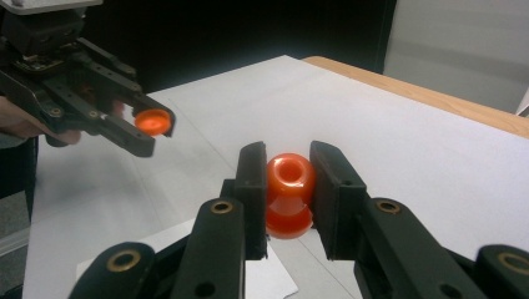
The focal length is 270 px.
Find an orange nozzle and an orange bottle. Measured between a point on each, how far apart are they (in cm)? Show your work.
Orange nozzle: at (152, 118), depth ≈ 21.3 cm
Orange bottle: at (288, 168), depth ≈ 9.5 cm
Gap in the image plane ≈ 10.1 cm
Depth gap = 21.3 - 9.5 = 11.8 cm
Distance = √(gap in the image plane² + depth gap²) = √(10.1² + 11.8²) = 15.5 cm
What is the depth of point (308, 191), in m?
0.092
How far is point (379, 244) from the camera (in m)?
0.060
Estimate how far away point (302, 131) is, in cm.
36.4
